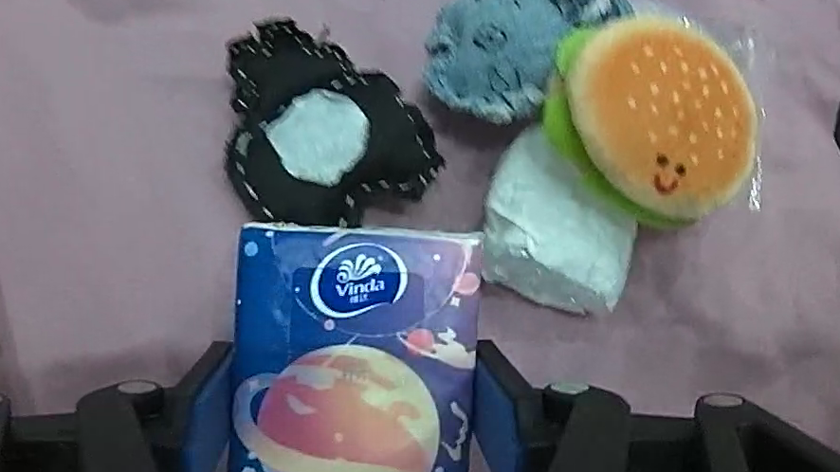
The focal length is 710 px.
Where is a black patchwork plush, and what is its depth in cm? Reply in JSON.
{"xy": [320, 144], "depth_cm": 19.2}
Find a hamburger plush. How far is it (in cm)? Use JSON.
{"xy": [657, 116], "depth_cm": 16.0}
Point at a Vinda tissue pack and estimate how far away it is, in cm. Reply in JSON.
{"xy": [354, 390], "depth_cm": 12.9}
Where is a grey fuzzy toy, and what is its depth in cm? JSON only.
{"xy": [486, 49], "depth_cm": 20.5}
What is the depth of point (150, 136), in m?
0.203
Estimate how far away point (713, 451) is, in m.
0.076
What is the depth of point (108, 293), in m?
0.186
